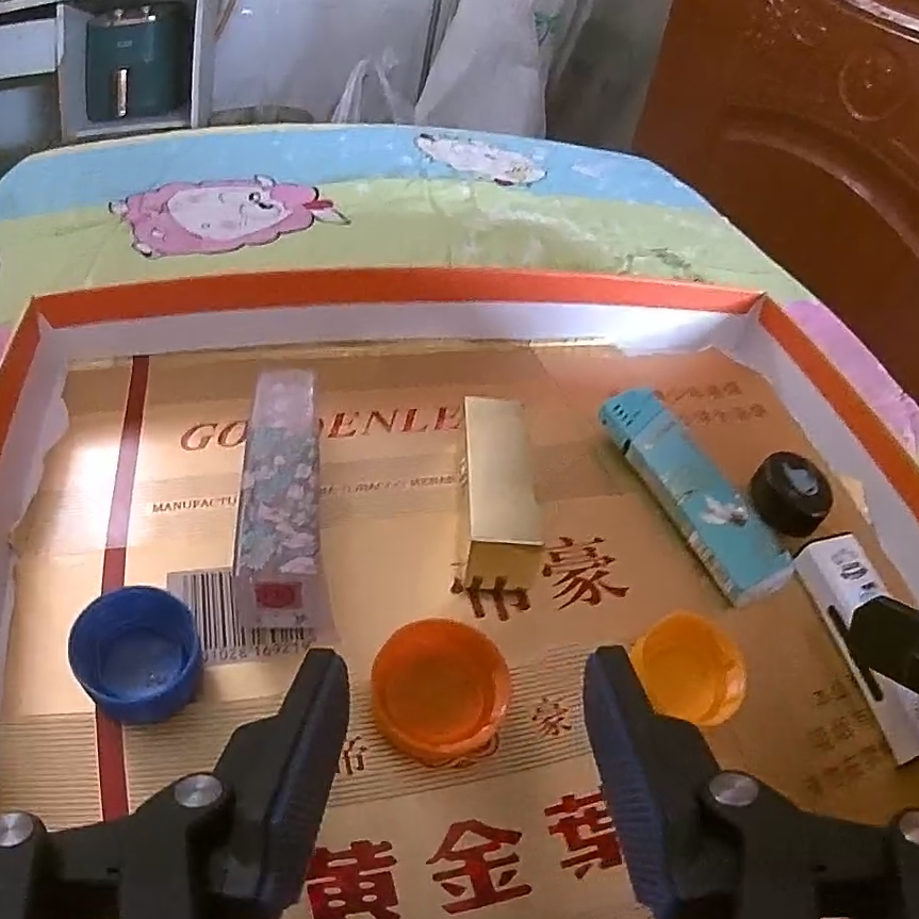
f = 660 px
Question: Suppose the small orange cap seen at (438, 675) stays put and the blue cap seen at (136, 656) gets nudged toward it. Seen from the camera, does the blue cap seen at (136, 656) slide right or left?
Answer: Right

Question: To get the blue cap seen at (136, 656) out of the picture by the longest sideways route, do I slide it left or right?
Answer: Right

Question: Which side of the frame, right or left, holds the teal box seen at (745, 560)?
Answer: Right

